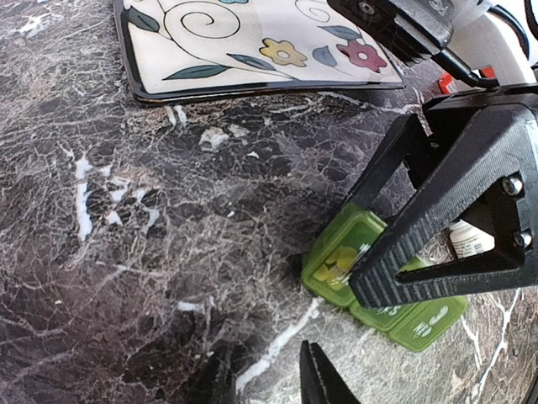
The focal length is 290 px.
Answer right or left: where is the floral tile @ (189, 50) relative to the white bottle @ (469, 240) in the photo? Left.
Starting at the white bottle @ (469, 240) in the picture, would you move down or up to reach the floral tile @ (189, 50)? Up.
